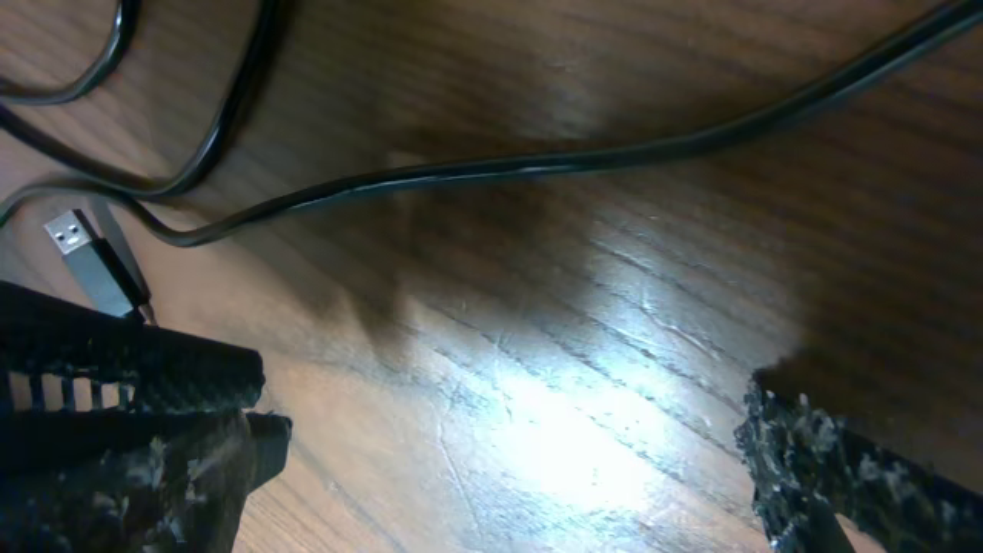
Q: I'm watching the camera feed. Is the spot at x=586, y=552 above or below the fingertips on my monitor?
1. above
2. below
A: 2.
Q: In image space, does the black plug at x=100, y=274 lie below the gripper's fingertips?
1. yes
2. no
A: 2.
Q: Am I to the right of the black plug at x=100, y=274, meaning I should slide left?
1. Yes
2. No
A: 1.
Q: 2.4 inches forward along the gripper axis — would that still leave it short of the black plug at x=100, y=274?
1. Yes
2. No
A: 1.
